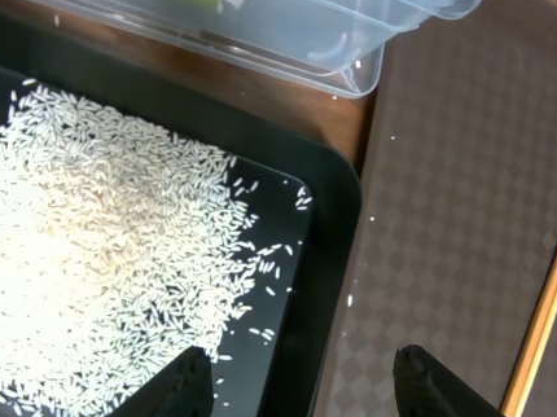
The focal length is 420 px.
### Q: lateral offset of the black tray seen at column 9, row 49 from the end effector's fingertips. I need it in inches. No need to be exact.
left by 5

